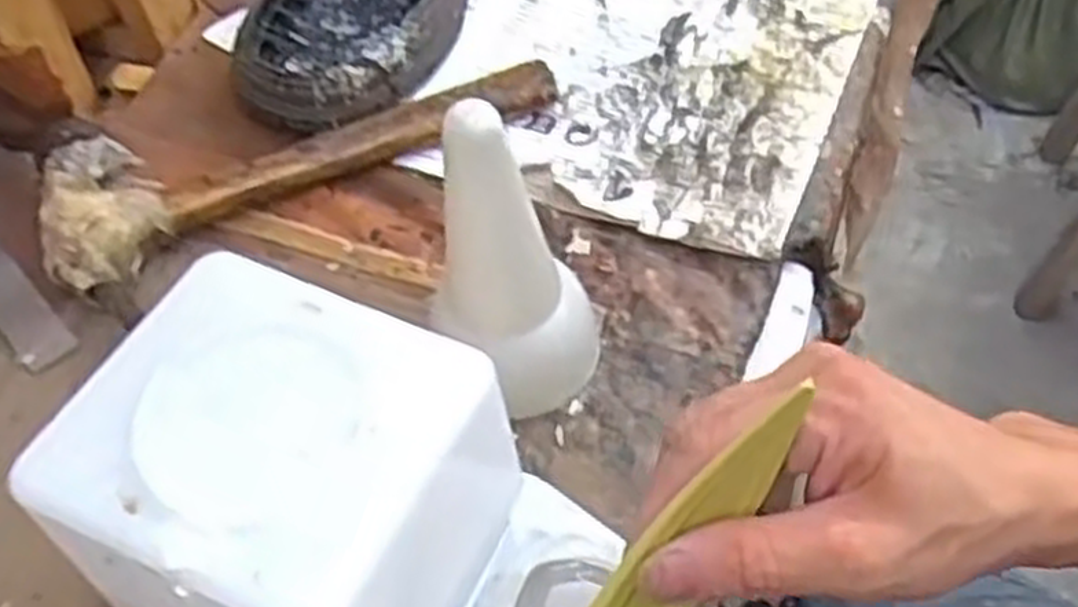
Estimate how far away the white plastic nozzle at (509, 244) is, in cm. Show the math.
Edges: (443, 120), (577, 397)
Actual size ≈ 11.4 cm
Size in the image = √((577 - 443)² + (397 - 120)²) = 308 px
Focal length ≈ 1100 px
Distance = focal length · actual size / size in the image = 1100 · 11.4 / 308 = 40.7 cm
